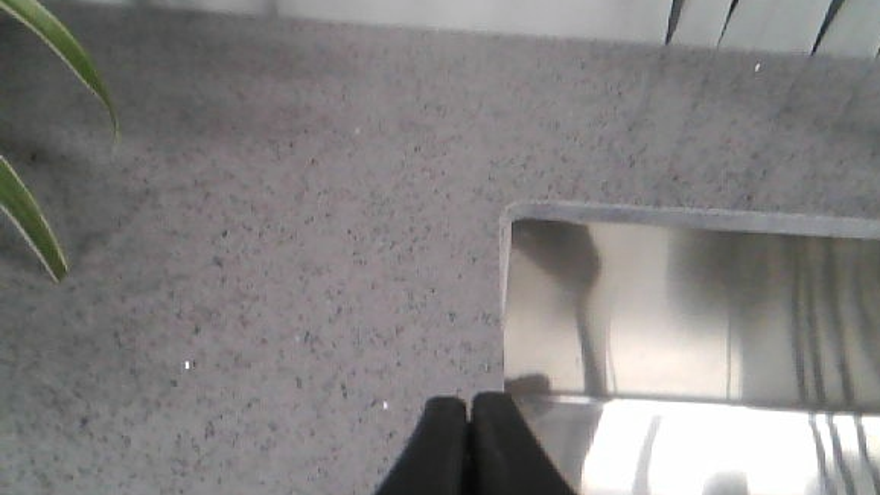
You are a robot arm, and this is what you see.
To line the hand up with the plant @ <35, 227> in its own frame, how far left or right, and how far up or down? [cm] Left by 20.3 cm and down by 4.6 cm.
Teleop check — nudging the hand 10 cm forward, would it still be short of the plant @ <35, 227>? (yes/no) Yes.
